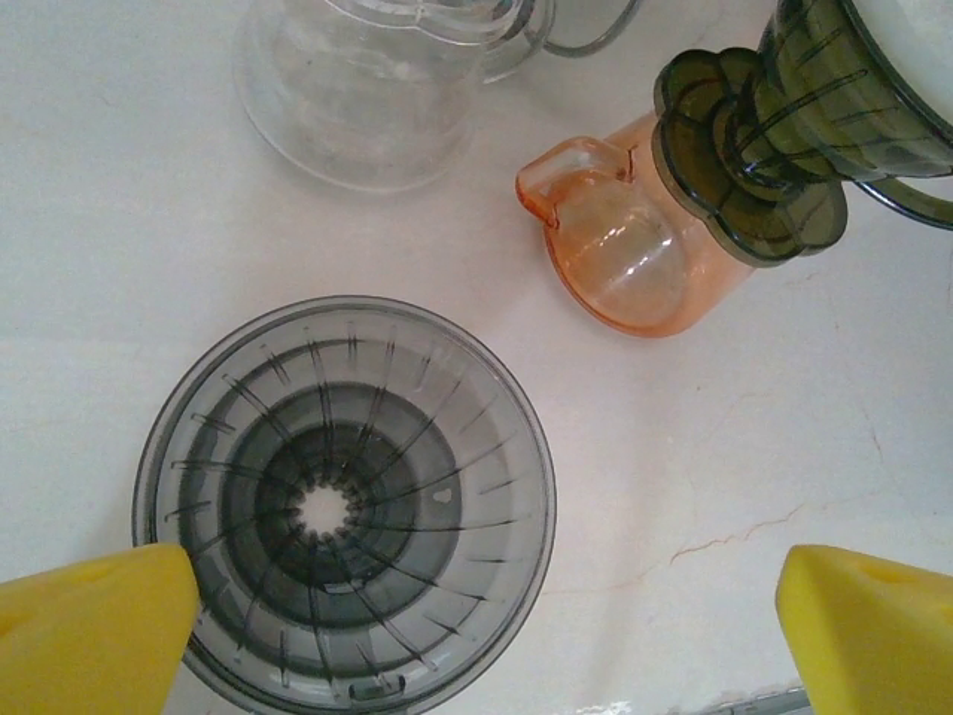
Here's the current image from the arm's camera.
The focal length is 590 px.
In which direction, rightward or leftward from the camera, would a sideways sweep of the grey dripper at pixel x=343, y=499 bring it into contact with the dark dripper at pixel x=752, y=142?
rightward

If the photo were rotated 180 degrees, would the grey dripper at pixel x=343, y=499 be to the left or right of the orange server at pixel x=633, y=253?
right

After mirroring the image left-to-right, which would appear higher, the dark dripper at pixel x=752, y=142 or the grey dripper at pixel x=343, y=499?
the dark dripper

